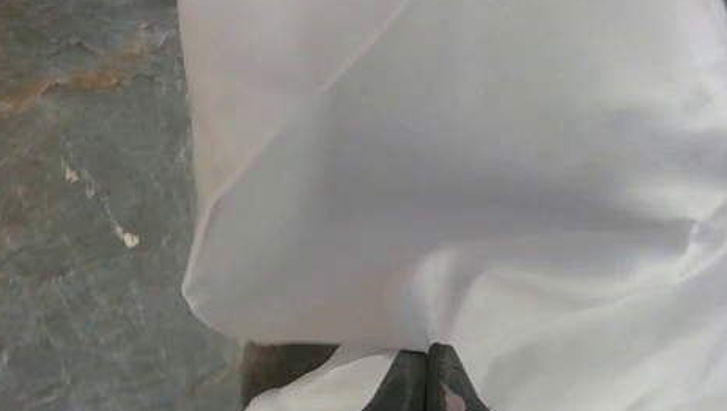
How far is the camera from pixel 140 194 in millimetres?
214

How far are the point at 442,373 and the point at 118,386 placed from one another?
0.511 feet

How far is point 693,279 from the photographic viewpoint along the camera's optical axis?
0.22 m

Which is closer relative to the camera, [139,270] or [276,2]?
[276,2]

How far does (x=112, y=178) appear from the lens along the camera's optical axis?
0.698 ft

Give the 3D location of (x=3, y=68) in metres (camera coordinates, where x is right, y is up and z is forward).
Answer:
(-0.098, 0.037, 0.202)

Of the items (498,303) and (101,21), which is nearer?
(101,21)

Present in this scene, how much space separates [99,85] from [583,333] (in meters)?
0.17

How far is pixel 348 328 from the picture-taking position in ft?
0.76

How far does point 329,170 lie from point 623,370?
13.0cm

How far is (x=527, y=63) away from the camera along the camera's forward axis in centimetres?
20.6

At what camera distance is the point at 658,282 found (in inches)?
8.78

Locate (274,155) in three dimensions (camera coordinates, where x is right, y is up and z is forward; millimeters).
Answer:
(-26, 14, 209)

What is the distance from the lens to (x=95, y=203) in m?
0.21

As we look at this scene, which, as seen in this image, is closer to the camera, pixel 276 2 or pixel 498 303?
pixel 276 2

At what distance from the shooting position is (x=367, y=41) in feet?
0.66

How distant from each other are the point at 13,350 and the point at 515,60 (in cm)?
18.4

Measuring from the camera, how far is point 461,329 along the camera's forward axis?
22.8cm

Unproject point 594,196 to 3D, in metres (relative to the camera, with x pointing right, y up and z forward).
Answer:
(0.076, 0.003, 0.220)

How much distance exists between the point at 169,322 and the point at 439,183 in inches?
3.92
